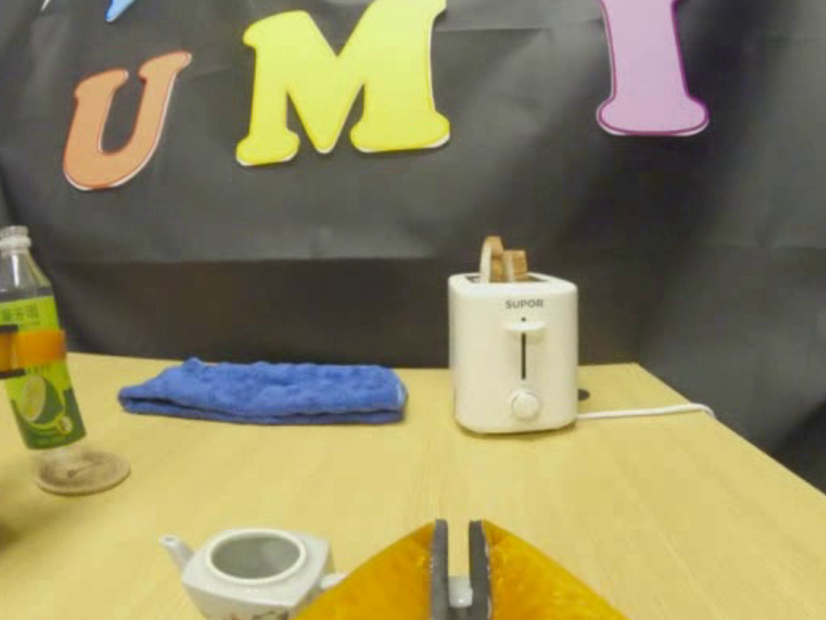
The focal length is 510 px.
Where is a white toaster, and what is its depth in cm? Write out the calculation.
Pixel: (513, 352)
Endpoints: (450, 353), (577, 353)
Span in pixels = 577 - 450 = 127 px
Physical span ~ 12.7 cm
Depth = focal length * physical span / span in pixels = 510 * 12.7 / 127 = 51.0 cm
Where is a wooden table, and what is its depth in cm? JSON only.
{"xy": [683, 542], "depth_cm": 27.7}
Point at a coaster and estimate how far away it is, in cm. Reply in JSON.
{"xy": [84, 472], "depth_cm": 32.2}
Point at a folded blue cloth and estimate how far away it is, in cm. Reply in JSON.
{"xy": [266, 391], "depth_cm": 56.0}
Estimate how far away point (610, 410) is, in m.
0.562
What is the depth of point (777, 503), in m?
0.306
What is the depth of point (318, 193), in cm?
72.4
